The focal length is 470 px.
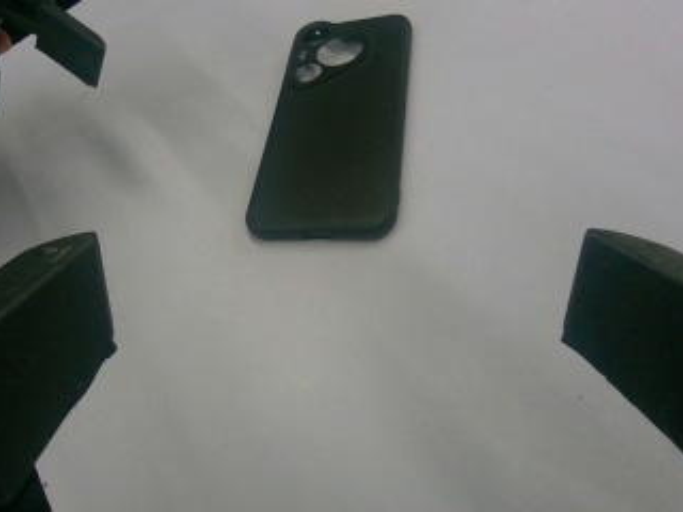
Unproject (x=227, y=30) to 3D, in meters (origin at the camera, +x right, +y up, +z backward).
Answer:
(-0.087, 0.172, -0.346)

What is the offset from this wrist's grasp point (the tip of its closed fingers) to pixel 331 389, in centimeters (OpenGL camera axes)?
(-0.4, -4.9, -7.9)

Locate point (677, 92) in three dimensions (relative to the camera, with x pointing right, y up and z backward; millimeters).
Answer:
(159, 77, -232)

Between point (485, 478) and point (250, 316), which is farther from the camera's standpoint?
point (250, 316)

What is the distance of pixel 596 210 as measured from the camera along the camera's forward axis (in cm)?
20.9

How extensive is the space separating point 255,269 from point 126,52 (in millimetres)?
256

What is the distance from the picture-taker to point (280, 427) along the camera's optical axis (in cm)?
18.8

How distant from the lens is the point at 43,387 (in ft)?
0.206

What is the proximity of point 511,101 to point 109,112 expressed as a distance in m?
0.272

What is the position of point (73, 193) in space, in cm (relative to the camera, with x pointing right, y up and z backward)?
(-17.7, 4.2, -29.2)

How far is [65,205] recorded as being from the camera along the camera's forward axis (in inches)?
11.30

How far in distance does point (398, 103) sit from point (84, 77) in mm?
167

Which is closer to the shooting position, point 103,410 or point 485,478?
point 485,478

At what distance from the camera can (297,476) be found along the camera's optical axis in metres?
0.177

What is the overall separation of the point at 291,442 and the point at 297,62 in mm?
223

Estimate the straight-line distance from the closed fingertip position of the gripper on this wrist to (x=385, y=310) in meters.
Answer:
0.096

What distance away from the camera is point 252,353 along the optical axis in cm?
20.7

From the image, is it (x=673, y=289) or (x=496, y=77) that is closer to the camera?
(x=673, y=289)

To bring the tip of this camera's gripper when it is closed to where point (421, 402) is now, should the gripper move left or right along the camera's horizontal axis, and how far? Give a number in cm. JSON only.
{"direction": "right", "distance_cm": 3.1}

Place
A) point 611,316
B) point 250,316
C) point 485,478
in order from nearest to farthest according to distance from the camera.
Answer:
point 611,316 → point 485,478 → point 250,316

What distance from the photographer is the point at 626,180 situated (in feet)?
0.700

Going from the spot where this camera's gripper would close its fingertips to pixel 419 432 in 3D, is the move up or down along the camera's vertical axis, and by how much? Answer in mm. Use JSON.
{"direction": "down", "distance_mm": 60}

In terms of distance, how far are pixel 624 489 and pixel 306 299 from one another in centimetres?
13.4

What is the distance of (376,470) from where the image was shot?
17.3cm

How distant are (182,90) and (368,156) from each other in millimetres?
165

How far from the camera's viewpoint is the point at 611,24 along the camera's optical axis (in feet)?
0.867

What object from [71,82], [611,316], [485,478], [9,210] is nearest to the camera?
[611,316]
